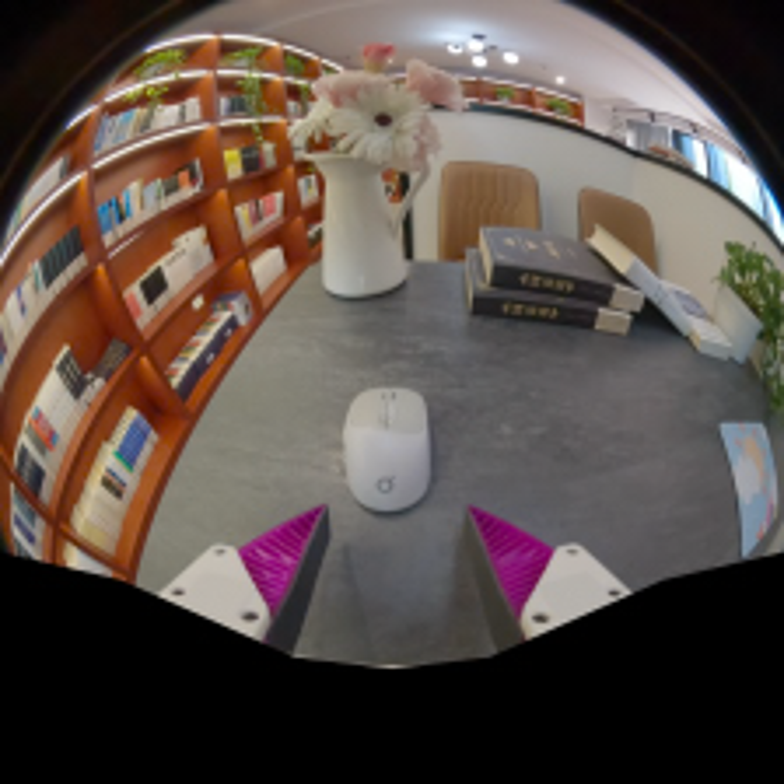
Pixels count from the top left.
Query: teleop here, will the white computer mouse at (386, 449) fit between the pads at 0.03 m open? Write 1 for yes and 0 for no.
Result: 0
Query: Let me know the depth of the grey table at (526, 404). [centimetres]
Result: about 26.5 cm
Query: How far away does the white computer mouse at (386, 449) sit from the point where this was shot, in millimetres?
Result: about 203 mm
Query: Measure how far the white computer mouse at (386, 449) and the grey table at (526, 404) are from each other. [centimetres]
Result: about 14.4 cm
